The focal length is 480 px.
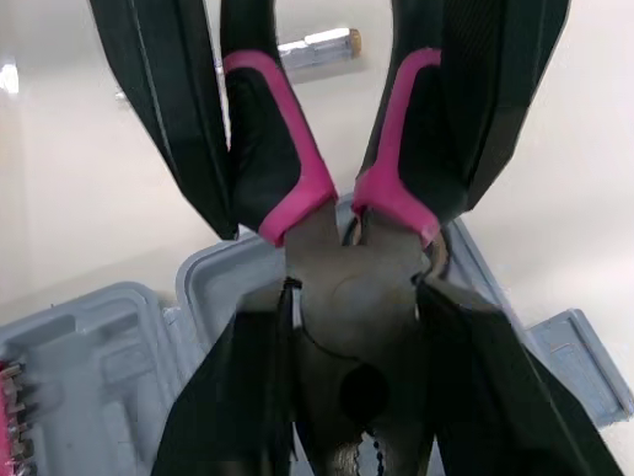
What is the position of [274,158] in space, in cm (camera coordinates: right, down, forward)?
(-0.8, -1.5, 9.0)

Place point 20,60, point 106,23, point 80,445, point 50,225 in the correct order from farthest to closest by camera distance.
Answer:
point 20,60, point 50,225, point 80,445, point 106,23

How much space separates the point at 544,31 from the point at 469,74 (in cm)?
1.4

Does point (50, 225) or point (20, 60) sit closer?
point (50, 225)

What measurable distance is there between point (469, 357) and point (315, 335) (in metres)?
0.027

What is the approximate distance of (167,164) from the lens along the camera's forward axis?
8.1 cm

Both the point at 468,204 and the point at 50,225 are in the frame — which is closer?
the point at 468,204

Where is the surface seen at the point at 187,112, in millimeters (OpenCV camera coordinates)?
(-20, -19, 75)

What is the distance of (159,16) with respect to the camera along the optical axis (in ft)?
0.223

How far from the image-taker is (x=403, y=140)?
0.092 metres

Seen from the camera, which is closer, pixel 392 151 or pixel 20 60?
pixel 392 151

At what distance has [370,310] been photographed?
8.4 cm

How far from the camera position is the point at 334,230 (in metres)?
0.091

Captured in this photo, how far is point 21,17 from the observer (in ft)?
0.879

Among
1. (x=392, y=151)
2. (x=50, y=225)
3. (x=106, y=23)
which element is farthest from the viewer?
(x=50, y=225)

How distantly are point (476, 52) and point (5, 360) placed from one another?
0.655 feet

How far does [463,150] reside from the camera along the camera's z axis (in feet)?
0.294

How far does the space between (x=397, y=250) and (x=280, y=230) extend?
0.86 inches

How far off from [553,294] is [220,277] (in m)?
0.137

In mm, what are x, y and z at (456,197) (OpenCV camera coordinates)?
(26, -8, 91)

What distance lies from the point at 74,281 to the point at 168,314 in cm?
5.5

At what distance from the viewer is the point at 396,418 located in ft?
0.261

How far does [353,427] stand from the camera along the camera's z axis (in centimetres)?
8.1
